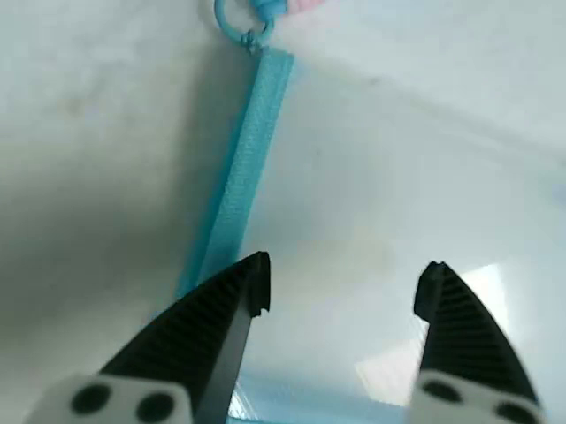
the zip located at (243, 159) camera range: 15 centimeters
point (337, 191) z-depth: 16 centimeters
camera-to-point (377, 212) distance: 16 centimeters
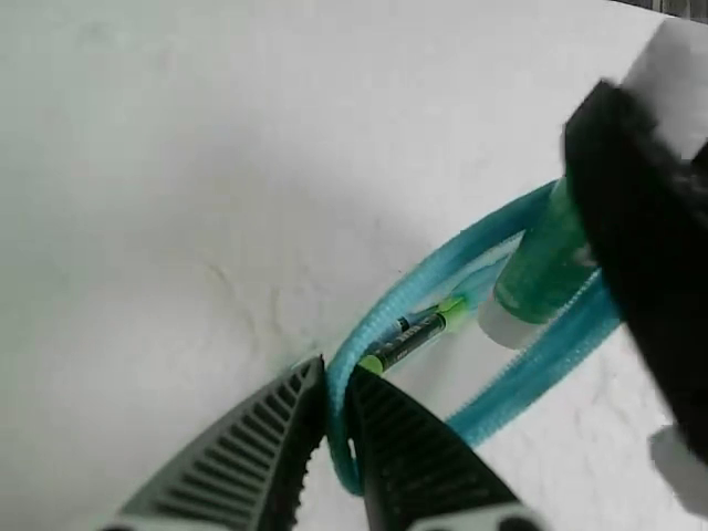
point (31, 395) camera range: 30 centimeters
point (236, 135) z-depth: 34 centimeters
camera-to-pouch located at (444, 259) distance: 13 centimeters
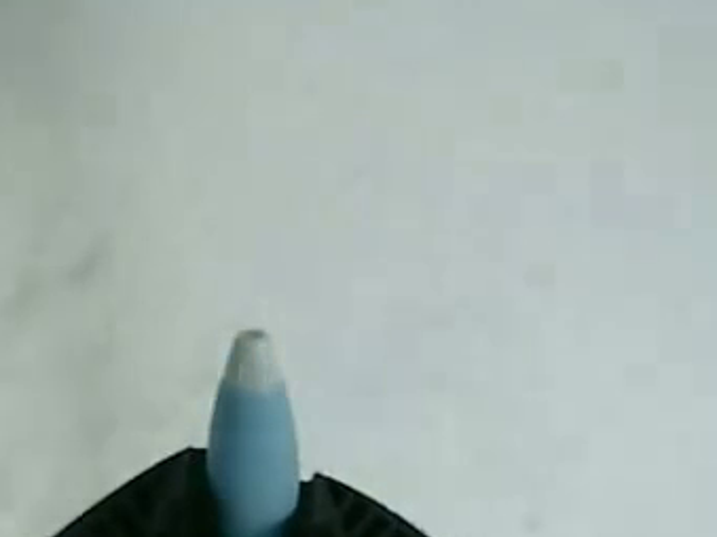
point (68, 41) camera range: 23 centimeters
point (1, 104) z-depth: 22 centimeters
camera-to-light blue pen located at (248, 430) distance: 13 centimeters
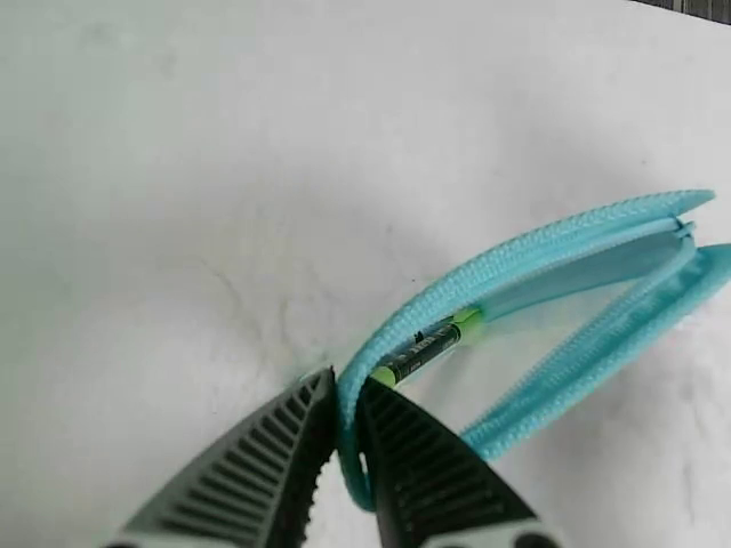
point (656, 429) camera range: 30 centimeters
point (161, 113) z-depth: 34 centimeters
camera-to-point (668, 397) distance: 31 centimeters
